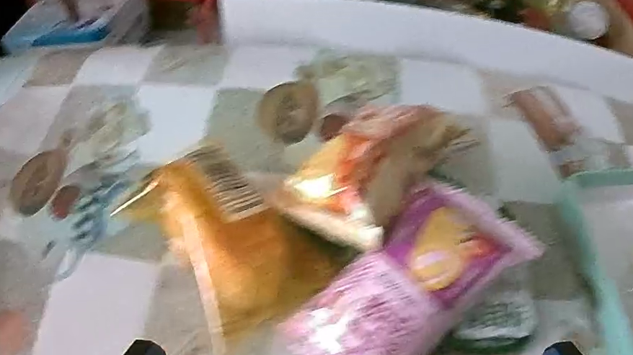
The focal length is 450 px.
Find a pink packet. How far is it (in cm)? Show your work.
Location: (374, 323)
Edge pixels: (366, 253), (447, 332)
Size in pixels = √((447 - 366)² + (332 - 253)²) = 113 px
Physical size ≈ 4.6 cm
Distance from the camera = focal length × physical size / size in pixels = 450 × 4.6 / 113 = 18.3 cm
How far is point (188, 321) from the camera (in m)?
0.201
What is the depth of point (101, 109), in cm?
27.0
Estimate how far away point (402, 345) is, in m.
0.168
